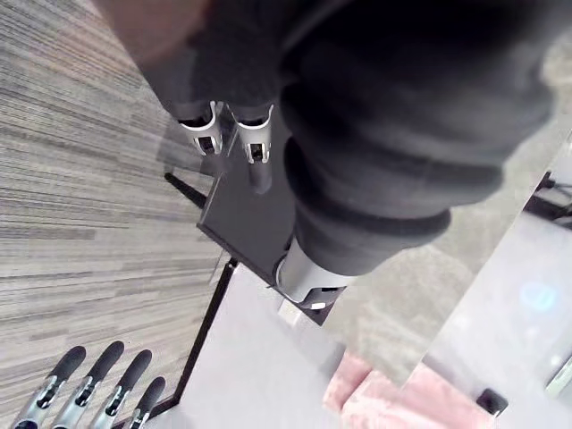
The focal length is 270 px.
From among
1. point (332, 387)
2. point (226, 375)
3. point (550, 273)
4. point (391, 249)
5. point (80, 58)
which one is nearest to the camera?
point (391, 249)

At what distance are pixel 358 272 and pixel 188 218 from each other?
34.69 inches

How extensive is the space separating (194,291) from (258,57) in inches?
44.71

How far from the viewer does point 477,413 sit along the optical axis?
25.77 inches

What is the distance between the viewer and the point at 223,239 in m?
0.565

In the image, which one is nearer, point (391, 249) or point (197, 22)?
point (197, 22)

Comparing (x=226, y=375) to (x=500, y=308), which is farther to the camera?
(x=226, y=375)

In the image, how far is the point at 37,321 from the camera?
26.75 inches

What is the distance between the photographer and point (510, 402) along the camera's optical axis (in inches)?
25.96

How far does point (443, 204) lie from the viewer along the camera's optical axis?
0.064m

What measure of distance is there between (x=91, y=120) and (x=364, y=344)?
2.253ft

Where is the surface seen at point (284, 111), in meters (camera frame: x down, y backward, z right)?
(-0.026, -0.062, -0.002)

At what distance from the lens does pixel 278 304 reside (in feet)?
3.324

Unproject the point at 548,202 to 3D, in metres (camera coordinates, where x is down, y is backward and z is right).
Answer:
(-0.051, -0.592, 0.559)

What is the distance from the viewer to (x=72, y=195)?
609 mm

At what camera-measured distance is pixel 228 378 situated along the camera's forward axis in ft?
3.666

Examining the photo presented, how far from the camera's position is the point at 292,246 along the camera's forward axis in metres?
0.098

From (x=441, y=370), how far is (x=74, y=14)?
1.142 meters

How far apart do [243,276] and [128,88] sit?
0.738 metres

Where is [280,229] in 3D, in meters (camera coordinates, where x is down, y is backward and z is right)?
(0.008, -0.492, -0.025)

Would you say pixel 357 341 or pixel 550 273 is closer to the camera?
pixel 357 341

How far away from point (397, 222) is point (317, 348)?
95.8cm

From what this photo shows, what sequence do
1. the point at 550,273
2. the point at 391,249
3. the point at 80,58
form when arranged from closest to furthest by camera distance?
1. the point at 391,249
2. the point at 80,58
3. the point at 550,273
